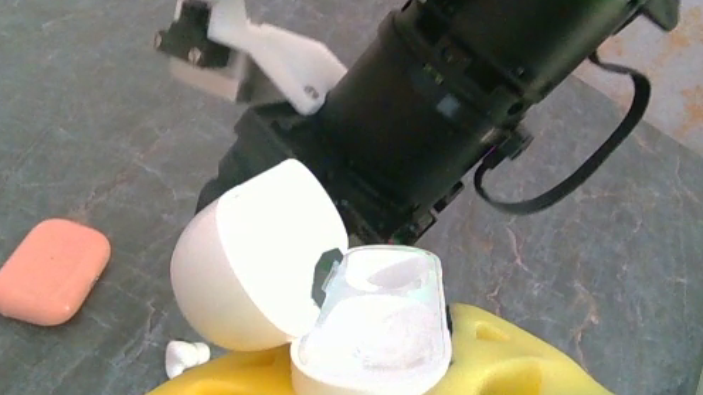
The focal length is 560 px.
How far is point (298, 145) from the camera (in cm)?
17.8
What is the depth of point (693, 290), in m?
0.461
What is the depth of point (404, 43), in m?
0.175
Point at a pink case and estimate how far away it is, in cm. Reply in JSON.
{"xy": [48, 276], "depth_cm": 28.9}
